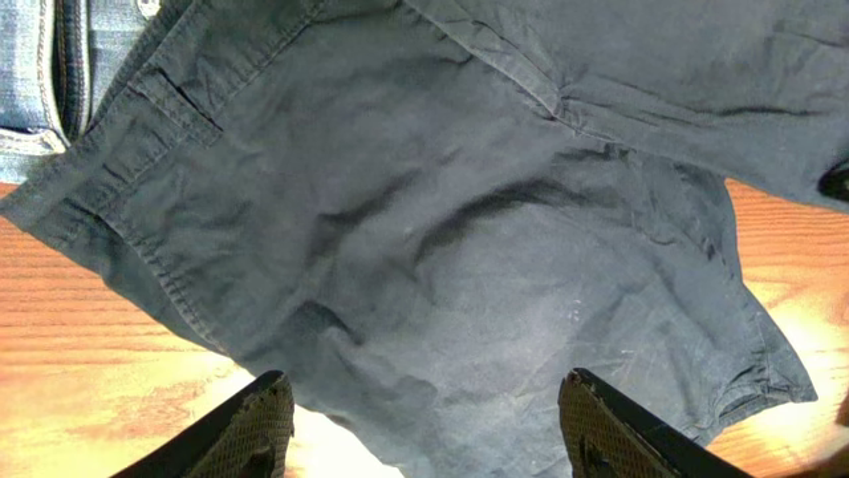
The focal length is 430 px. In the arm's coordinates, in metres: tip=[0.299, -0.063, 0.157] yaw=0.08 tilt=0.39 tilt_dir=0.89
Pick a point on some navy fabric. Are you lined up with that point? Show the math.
Navy fabric: at (390, 190)
Going straight down, the gripper lands at: (347, 247)
Offset right in the image ≈ 0.026 m
Offset up in the image ≈ 0.033 m
Image right, in the arm's axes = (cos(yaw), sin(yaw)) = (cos(0.08), sin(0.08)) = (0.997, 0.080)
Image up, in the arm's axes = (-sin(yaw), cos(yaw)) = (-0.080, 0.997)
Move = offset right * image right + offset up * image up = 0.026 * (0.997, 0.080) + 0.033 * (-0.080, 0.997) = (0.023, 0.035) m
Goal = tip + move = (0.299, -0.063) + (0.023, 0.035) = (0.322, -0.028) m
Distance to move = sqrt(0.023^2 + 0.035^2) = 0.042 m
Lined up (within 0.02 m)? 0.042 >= 0.02, so no
